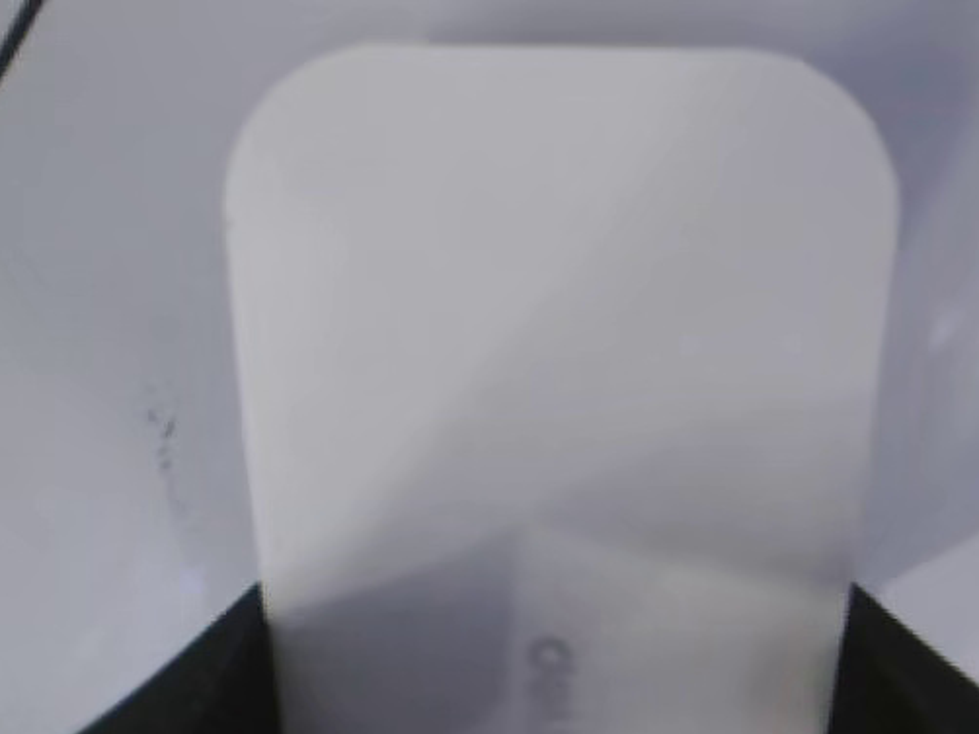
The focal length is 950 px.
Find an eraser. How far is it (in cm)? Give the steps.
Position in the image: (554, 391)
Endpoints: (252, 490), (861, 490)
Size in pixels = 861 - 252 = 609 px
Physical size: about 6.0 cm
Depth = focal length * physical size / size in pixels = 950 * 6.0 / 609 = 9.4 cm
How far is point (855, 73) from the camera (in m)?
0.117
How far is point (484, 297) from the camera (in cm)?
8.9
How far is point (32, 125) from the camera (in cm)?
12.2
